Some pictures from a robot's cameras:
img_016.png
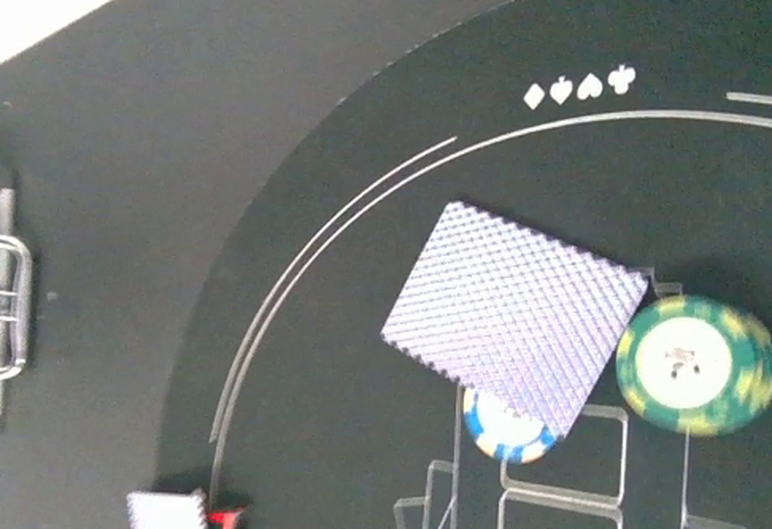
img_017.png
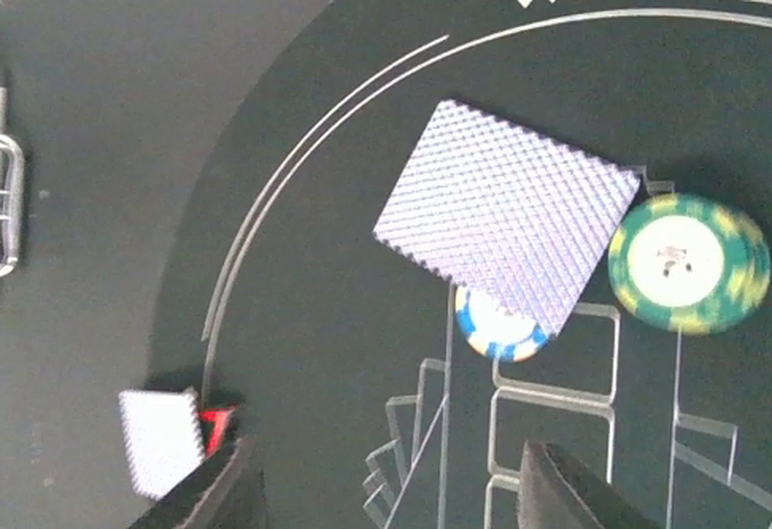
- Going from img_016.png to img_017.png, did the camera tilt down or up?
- down
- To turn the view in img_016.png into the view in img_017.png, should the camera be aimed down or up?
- down
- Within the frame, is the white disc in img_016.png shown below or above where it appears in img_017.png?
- below
